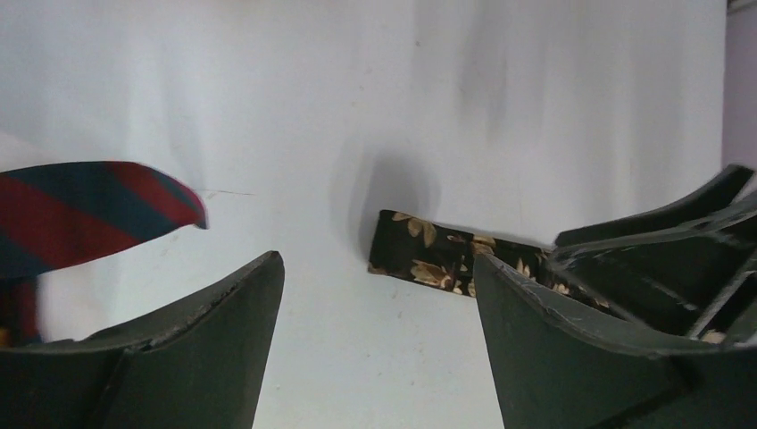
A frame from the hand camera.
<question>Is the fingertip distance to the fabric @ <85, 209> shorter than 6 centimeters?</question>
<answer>no</answer>
